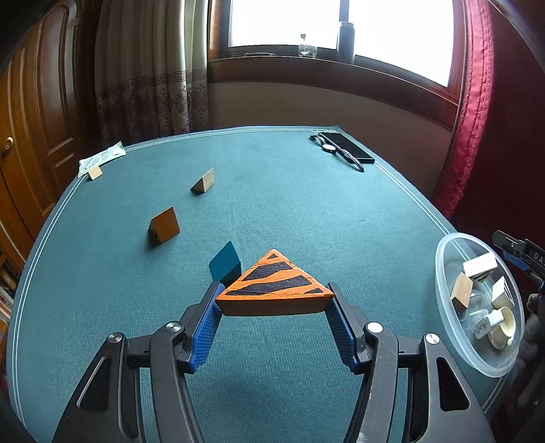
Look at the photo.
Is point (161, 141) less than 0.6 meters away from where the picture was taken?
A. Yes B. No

A. Yes

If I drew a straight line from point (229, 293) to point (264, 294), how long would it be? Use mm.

17 millimeters

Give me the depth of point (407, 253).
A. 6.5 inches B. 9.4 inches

B. 9.4 inches

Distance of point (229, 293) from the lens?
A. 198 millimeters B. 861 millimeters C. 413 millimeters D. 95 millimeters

D. 95 millimeters

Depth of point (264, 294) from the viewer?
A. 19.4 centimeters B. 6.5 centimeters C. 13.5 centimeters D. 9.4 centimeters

D. 9.4 centimeters

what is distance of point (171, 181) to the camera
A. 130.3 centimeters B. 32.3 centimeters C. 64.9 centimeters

B. 32.3 centimeters

